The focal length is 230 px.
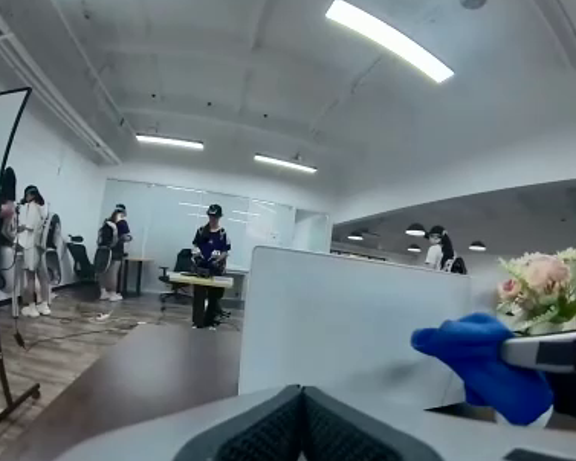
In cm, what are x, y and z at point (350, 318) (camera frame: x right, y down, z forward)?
(8.5, 11.7, 28.8)

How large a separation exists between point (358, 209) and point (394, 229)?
3.512ft

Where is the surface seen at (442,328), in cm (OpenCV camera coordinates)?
(15.3, 9.3, 18.6)

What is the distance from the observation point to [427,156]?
345.7 cm

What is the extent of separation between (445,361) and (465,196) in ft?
11.458

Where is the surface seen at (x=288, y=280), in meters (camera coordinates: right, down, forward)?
(0.000, 0.062, 0.284)

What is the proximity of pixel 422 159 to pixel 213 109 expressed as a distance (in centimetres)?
399.8

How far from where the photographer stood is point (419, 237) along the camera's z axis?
15.589ft

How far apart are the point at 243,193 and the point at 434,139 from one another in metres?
3.893

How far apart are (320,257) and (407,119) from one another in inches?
178.27

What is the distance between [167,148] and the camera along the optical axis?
4.866 metres

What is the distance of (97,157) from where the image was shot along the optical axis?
427.0 cm

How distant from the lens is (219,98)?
13.348 feet

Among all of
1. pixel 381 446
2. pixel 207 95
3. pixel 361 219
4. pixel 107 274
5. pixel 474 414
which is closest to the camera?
pixel 381 446

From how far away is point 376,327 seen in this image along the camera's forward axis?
0.956ft

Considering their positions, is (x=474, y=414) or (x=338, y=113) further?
(x=338, y=113)

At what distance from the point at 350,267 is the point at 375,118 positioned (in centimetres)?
449.1

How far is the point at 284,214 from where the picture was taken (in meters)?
5.417

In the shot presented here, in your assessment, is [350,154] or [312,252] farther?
[350,154]

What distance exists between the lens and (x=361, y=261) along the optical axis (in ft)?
0.981

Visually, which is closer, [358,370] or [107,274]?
[358,370]

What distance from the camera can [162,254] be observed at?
452.4cm

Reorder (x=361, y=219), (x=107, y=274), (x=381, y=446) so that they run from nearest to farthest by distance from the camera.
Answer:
(x=381, y=446)
(x=107, y=274)
(x=361, y=219)
